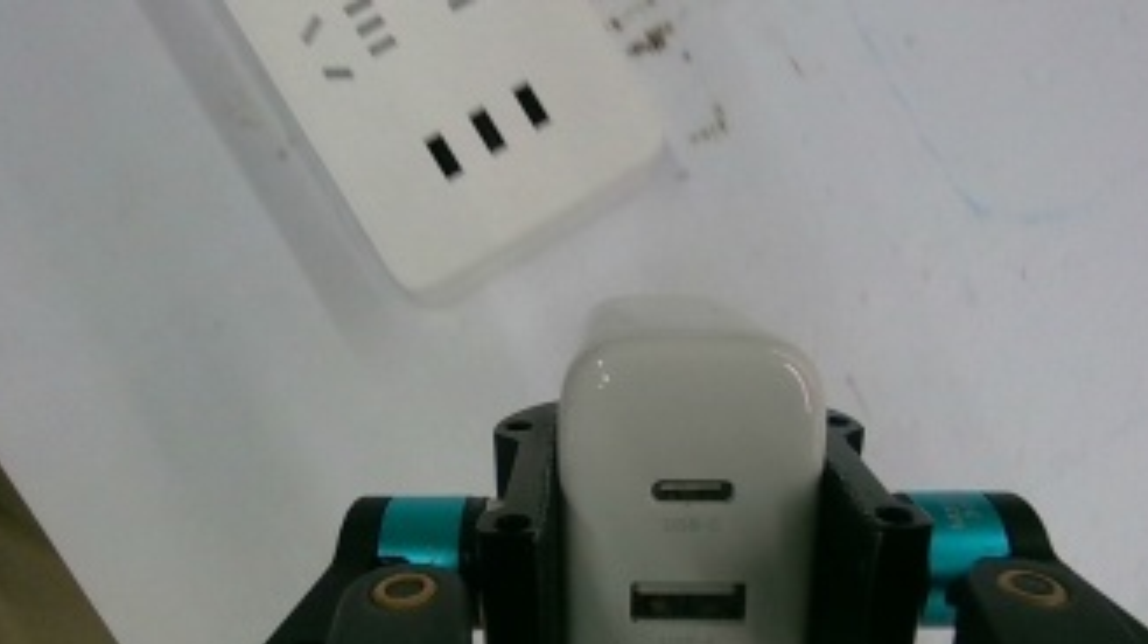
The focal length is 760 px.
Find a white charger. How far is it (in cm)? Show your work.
Position in the image: (691, 397)
Edge pixels: (565, 521), (813, 521)
Apparent size = 813 − 565 = 248 px
Real size ≈ 2.9 cm
Depth = focal length × real size ÷ apparent size = 760 × 2.9 ÷ 248 = 8.9 cm
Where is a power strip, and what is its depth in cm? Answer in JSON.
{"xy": [470, 110], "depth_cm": 20.7}
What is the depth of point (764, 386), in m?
0.086
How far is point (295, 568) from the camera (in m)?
0.233
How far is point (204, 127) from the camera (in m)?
0.230
